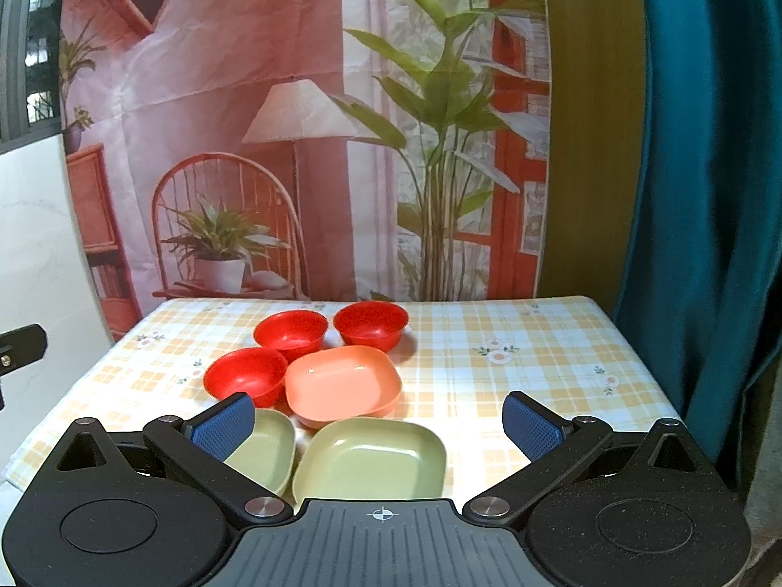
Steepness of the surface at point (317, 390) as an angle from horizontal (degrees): 9
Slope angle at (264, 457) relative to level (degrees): 7
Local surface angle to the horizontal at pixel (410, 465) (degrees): 7
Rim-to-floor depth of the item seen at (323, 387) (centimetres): 2.9
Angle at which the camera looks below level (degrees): 26
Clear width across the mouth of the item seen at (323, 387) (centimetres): 14.7
